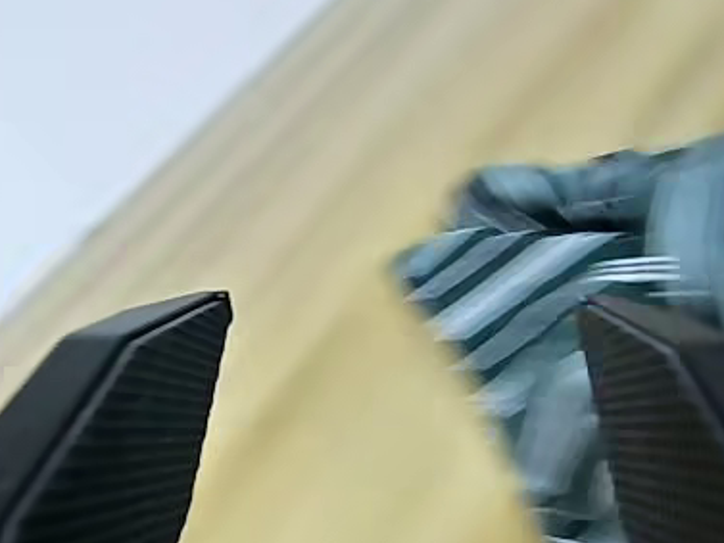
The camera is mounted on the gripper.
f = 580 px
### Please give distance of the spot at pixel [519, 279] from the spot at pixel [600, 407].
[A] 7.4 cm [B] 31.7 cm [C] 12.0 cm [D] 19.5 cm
[D]

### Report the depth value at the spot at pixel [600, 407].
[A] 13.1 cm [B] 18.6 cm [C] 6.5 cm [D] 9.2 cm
[D]

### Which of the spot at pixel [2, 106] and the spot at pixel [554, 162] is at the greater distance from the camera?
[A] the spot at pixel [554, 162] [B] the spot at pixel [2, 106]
[B]

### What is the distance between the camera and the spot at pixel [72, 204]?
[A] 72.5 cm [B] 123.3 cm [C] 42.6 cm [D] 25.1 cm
[A]

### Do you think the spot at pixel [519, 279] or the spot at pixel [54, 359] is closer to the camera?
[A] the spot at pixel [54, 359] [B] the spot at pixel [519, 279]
[A]

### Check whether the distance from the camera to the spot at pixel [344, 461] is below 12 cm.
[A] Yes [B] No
[B]

